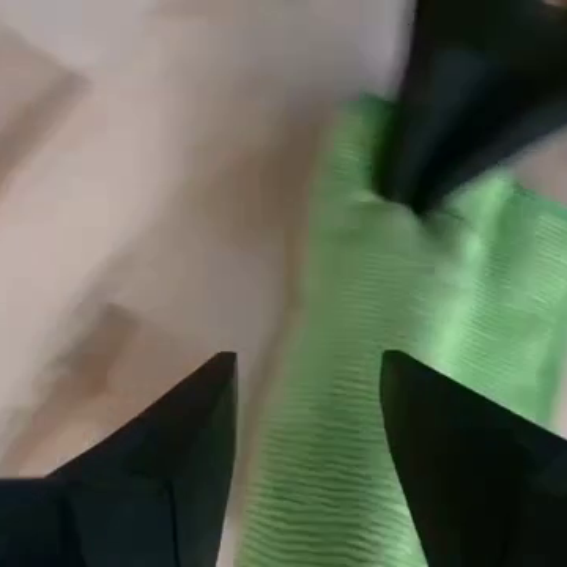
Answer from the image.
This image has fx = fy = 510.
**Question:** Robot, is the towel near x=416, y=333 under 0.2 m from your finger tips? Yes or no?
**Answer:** Yes

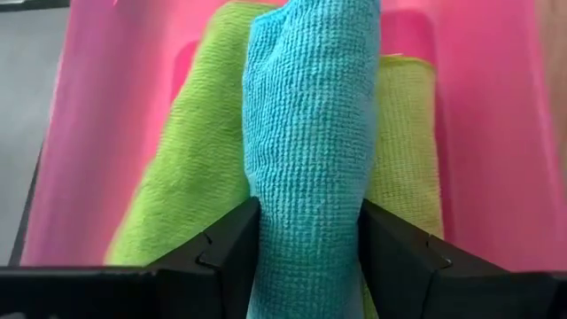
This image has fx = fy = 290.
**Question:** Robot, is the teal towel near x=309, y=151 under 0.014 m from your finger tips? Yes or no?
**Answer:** No

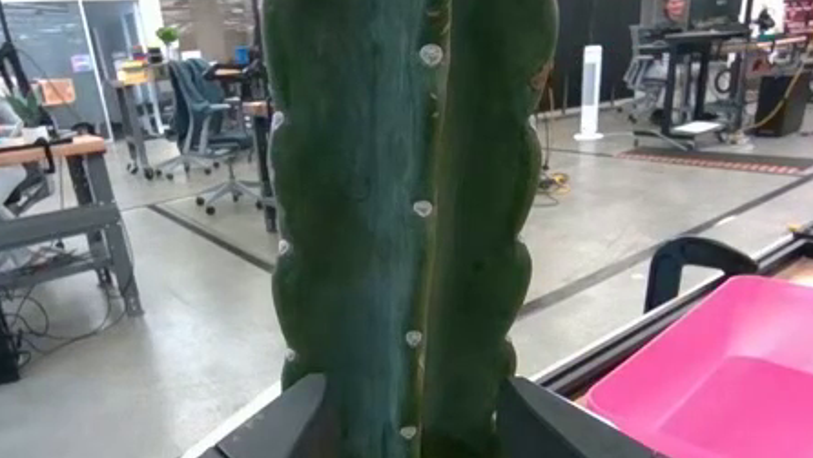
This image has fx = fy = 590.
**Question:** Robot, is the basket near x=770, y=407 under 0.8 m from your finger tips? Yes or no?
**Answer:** Yes

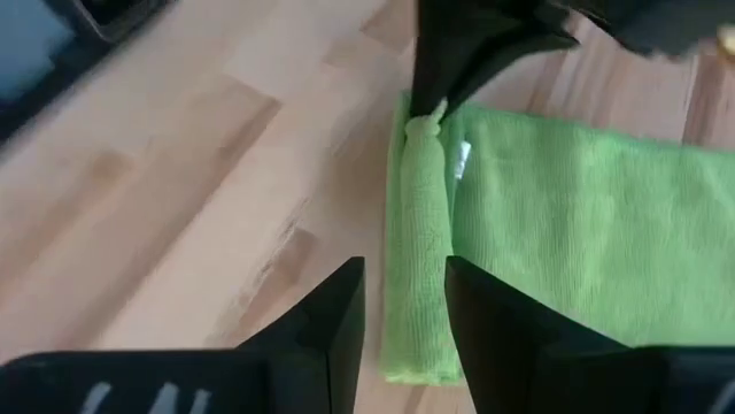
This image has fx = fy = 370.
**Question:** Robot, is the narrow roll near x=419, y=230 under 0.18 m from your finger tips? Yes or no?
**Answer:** Yes

